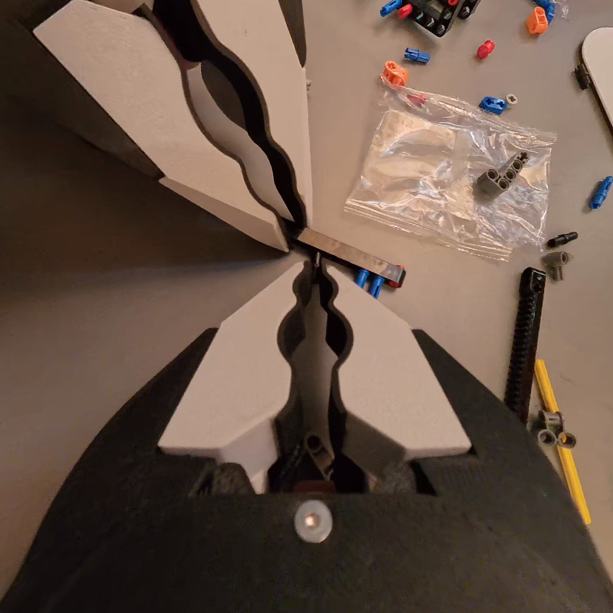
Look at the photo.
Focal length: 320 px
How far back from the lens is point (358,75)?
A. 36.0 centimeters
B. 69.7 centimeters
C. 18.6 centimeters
C.
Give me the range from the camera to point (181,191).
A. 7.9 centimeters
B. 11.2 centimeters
B.
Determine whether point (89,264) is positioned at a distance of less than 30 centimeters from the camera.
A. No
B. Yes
B.
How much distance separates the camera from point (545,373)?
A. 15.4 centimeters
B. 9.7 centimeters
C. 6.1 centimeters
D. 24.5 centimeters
A.
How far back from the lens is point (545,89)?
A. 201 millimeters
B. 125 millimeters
A.
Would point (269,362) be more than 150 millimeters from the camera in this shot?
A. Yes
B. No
B.
